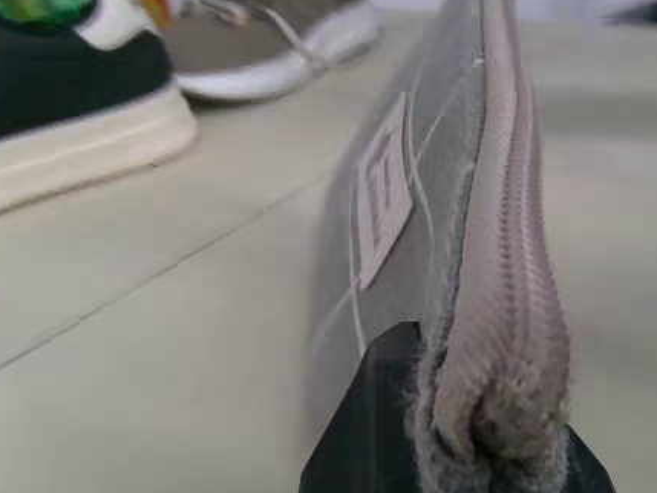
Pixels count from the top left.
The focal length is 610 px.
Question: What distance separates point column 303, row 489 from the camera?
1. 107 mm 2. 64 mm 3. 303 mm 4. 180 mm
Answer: 2. 64 mm

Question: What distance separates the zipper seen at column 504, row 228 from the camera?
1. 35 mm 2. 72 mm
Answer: 2. 72 mm

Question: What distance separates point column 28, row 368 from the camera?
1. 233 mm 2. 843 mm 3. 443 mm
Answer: 1. 233 mm

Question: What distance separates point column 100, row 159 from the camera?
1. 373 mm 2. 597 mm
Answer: 1. 373 mm

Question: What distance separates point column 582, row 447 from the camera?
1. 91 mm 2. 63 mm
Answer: 2. 63 mm

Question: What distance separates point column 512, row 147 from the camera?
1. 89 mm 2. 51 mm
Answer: 1. 89 mm

